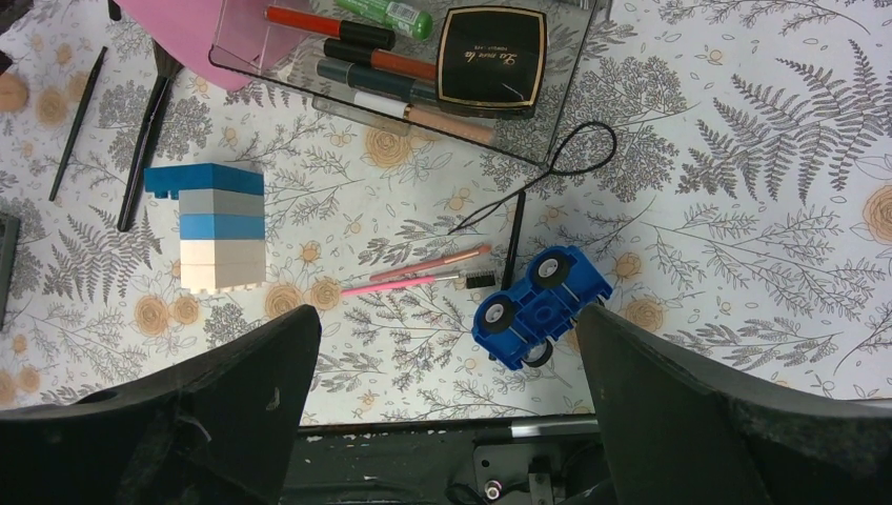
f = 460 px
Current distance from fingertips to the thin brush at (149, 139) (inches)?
16.2 inches.
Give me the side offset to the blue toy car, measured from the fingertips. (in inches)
Right 2.2 inches.
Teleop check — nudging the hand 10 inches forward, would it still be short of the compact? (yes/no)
No.
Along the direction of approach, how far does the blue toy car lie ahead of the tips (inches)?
3.7 inches.
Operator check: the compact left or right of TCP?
Right.
